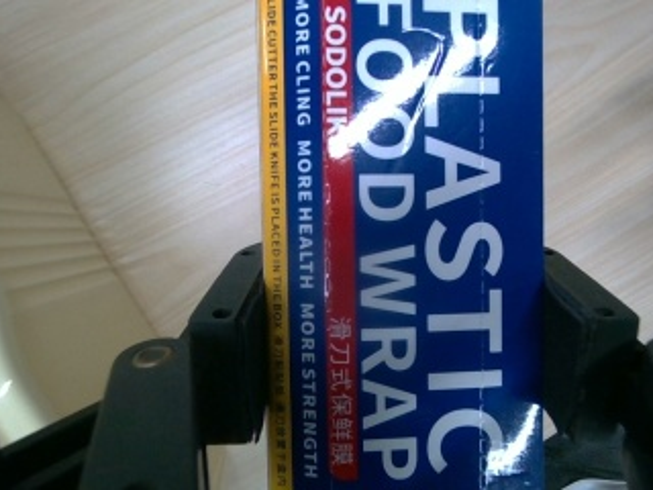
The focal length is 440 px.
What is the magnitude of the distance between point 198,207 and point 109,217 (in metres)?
0.055

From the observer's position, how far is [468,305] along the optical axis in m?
0.080

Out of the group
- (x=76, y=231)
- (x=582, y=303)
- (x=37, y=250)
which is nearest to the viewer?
(x=582, y=303)

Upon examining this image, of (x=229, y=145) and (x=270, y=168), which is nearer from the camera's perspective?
(x=270, y=168)

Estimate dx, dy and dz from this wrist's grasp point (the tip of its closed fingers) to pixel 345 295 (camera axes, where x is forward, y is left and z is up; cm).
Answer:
(-3.2, 1.2, -0.2)

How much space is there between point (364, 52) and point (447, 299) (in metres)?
0.047

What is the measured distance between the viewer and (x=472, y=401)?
0.081 meters

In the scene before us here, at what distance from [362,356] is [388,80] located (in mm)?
50

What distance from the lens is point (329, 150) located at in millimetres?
80

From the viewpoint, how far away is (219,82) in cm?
28.5

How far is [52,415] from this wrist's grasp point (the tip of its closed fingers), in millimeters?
116

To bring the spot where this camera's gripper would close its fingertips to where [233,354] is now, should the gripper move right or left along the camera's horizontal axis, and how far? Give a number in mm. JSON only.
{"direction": "left", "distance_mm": 31}

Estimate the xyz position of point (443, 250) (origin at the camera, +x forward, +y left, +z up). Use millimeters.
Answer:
(80, -22, -1)

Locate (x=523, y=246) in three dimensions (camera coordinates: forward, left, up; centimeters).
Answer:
(8.0, -3.6, 0.0)

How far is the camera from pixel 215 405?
0.240 feet

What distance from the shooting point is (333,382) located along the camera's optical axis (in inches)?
3.20

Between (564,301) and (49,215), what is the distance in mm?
249

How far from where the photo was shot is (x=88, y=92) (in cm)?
27.8

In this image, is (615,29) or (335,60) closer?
(335,60)

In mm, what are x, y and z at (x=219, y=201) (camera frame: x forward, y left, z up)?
(290, 68, 28)

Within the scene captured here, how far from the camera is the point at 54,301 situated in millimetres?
194

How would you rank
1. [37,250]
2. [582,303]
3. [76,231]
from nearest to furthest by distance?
[582,303], [37,250], [76,231]

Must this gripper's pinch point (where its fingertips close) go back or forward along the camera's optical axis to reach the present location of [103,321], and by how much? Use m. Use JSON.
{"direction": "forward", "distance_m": 0.116}

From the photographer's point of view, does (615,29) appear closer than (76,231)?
No

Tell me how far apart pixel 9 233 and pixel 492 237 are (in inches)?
7.76

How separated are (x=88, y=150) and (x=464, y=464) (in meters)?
0.281

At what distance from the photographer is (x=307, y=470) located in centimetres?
8.1
